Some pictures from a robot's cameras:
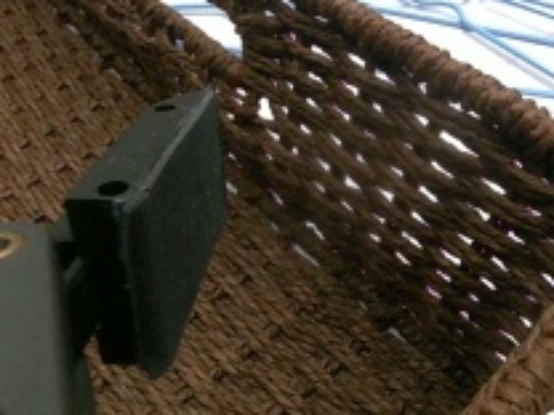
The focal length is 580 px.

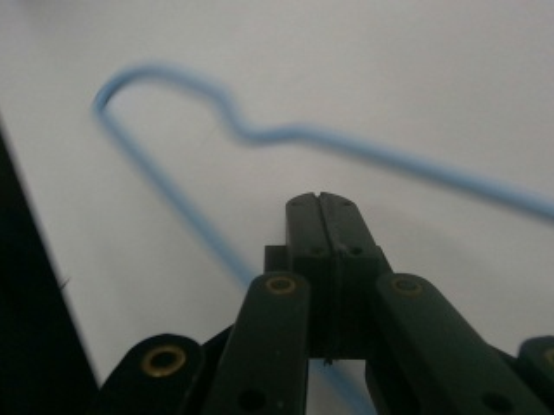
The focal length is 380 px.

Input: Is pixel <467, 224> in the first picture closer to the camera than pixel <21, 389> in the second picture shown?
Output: yes
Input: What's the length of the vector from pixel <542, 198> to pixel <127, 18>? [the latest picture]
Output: 0.177 meters
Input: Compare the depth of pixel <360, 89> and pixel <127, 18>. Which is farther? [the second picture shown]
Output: pixel <127, 18>
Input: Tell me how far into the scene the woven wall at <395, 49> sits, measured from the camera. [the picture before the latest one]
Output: 0.151 meters
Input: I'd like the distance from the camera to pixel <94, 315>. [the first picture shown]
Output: 0.084 meters
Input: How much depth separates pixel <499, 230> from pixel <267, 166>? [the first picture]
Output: 0.082 meters
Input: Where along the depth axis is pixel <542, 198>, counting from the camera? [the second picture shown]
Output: 0.110 meters
